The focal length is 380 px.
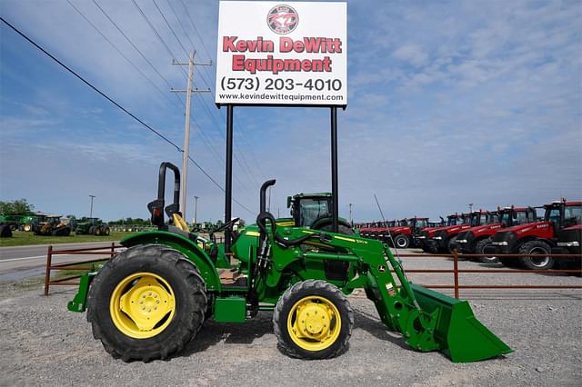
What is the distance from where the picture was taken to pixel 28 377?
3.47 meters

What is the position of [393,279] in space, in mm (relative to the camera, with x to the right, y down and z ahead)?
(1166, 979, 4297)

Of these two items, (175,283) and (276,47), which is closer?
(175,283)

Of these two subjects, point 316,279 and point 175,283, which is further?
point 316,279

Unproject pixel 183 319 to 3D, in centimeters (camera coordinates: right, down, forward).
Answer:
(-110, 128, 383)

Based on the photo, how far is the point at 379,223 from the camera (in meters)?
31.5

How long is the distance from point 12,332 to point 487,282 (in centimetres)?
1031

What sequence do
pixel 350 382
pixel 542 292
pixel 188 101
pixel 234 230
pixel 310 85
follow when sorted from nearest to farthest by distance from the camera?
pixel 350 382, pixel 234 230, pixel 310 85, pixel 542 292, pixel 188 101

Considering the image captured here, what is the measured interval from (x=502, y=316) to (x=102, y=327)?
567 cm

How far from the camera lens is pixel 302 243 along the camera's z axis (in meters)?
4.47

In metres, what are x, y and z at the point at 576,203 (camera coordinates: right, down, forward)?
(9.27, 0.34, 12.22)

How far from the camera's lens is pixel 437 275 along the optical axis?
1152 cm

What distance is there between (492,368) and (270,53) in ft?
18.0

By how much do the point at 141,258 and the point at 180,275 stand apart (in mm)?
464

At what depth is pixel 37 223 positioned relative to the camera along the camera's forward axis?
36125 mm

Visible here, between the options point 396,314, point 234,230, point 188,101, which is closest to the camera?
point 396,314

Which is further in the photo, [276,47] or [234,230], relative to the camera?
[276,47]

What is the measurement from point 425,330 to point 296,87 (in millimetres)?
4280

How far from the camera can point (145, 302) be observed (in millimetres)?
4027

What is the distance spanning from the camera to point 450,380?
3.46 meters

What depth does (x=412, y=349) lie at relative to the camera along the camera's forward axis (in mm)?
4238

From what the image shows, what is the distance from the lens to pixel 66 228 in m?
33.5

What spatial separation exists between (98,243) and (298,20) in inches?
929
